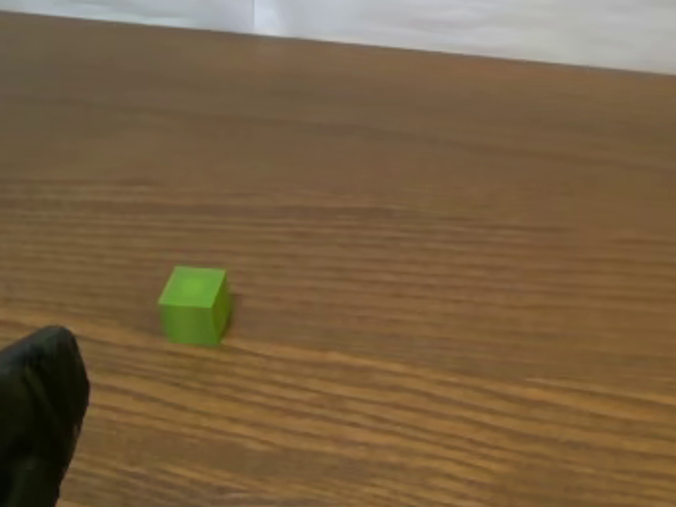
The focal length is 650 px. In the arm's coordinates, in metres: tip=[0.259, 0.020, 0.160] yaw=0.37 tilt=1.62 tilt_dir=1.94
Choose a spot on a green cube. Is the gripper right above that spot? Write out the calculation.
Green cube: pixel (196, 306)
Spot straight below the gripper: below the picture
Error right in the picture ≈ -0.101 m
Error up in the picture ≈ 0.151 m
Picture right, in the arm's axes = (cos(yaw), sin(yaw)) = (cos(0.37), sin(0.37)) = (0.932, 0.362)
Picture up, in the arm's axes = (-sin(yaw), cos(yaw)) = (-0.362, 0.932)
Move = error right × picture right + error up × picture up = -0.101 × (0.932, 0.362) + 0.151 × (-0.362, 0.932) = (-0.149, 0.104) m
Goal = tip + move = (0.259, 0.020) + (-0.149, 0.104) = (0.110, 0.124) m
Length of the move = √((-0.149)² + 0.104²) = 0.182 m
Lined up (within 0.02 m)? 0.182 ≥ 0.02, so no
